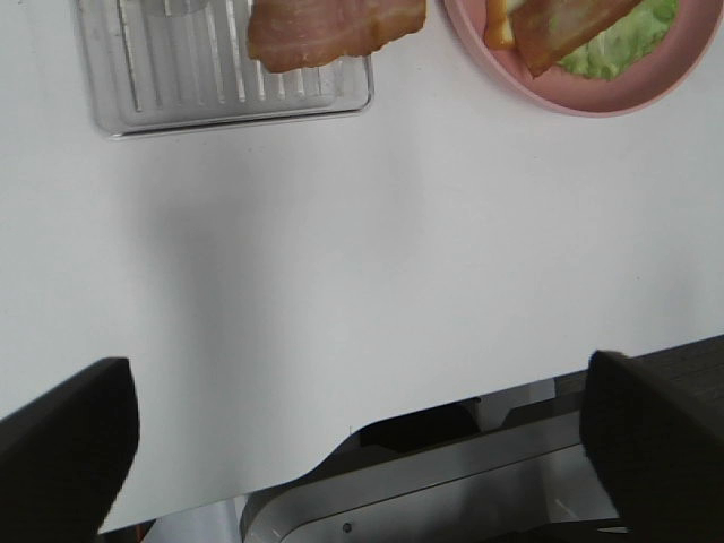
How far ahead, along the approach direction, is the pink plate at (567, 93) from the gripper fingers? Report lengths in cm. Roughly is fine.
26 cm
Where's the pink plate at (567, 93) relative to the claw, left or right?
right
